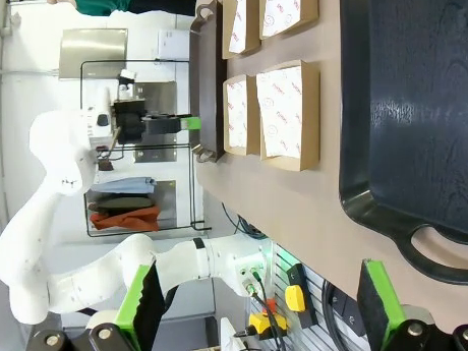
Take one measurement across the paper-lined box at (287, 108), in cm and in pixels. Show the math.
Physical size: about 14.8 cm
Edge pixels: (287, 63), (287, 169)
Size in pixels = 169 - 63 = 106 px
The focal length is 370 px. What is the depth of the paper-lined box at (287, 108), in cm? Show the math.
Distance from the camera = focal length * physical size / size in pixels = 370 * 14.8 / 106 = 51.7 cm
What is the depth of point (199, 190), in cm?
433.6
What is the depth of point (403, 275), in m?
0.332
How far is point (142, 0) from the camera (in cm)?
246.0
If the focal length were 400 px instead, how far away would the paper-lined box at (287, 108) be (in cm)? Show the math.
Distance from the camera = focal length * physical size / size in pixels = 400 * 14.8 / 106 = 55.8 cm
